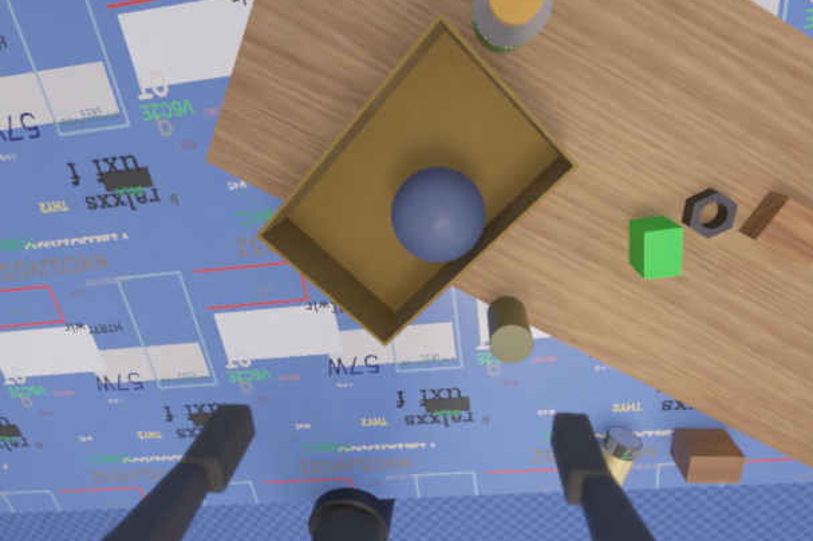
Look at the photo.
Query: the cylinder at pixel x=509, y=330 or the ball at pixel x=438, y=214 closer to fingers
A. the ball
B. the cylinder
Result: A
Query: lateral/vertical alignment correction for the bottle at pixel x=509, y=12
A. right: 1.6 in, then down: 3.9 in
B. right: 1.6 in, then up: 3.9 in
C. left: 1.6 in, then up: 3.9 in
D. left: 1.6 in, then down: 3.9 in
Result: B
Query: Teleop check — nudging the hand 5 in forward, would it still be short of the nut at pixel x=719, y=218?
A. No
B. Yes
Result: B
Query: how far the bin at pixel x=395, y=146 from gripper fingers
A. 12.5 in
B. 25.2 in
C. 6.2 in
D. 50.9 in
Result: A
